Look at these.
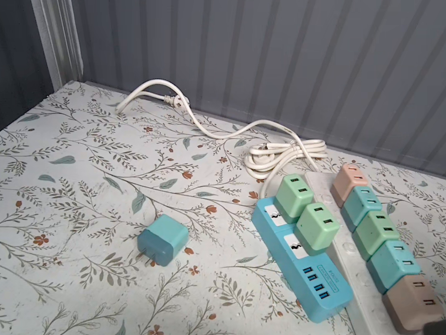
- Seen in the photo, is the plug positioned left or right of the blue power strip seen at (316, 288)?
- left
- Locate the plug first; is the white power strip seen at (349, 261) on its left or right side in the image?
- right
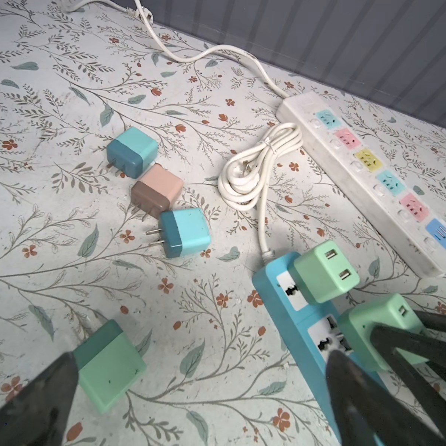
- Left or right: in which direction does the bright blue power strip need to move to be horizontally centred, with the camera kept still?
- left
